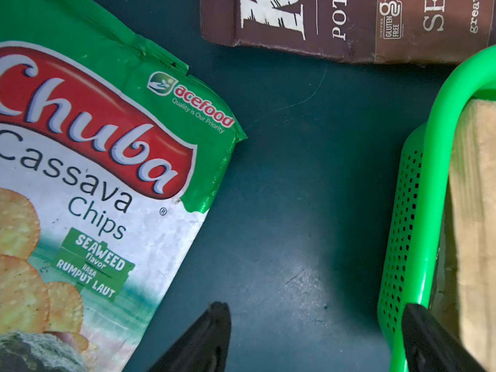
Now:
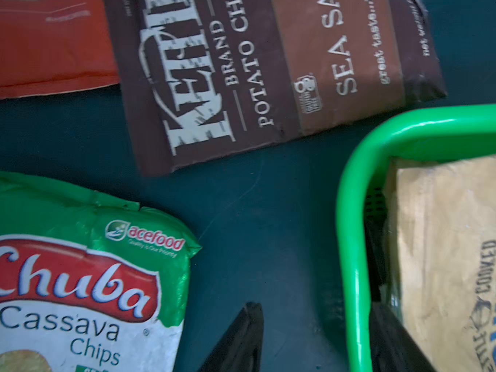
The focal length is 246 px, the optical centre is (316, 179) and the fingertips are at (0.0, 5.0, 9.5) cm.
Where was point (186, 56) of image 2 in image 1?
out of view
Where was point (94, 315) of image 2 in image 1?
[106, 176]
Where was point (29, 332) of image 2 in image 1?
[24, 171]
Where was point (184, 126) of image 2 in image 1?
[258, 1]
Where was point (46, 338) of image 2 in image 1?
[42, 185]
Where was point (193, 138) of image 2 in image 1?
[265, 18]
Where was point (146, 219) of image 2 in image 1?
[195, 85]
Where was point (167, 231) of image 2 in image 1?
[217, 104]
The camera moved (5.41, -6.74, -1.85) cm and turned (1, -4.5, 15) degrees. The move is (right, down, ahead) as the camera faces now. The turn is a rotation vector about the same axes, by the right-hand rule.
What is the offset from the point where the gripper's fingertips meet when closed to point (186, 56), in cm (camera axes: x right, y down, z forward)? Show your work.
Same point in image 1: out of view, so can't triangulate
Estimated depth ≈ 21.3 cm
Right of the camera ≈ -11.3 cm
Down from the camera ≈ -10.0 cm
Offset = (right, down, depth) - fingertips = (-11.3, -10.0, 21.3) - (0.0, 5.0, 9.5) = (-11.3, -15.0, 11.8) cm
Between the fingers? no
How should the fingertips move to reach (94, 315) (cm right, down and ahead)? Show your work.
Same point in image 1: (106, 176)
Lens distortion: small, but non-square pixels can throw off triangulation
Estimated depth ≈ 20.0 cm
Right of the camera ≈ -18.2 cm
Down from the camera ≈ 10.4 cm
Offset = (right, down, depth) - fingertips = (-18.2, 10.4, 20.0) - (0.0, 5.0, 9.5) = (-18.2, 5.4, 10.5) cm
Between the fingers? no
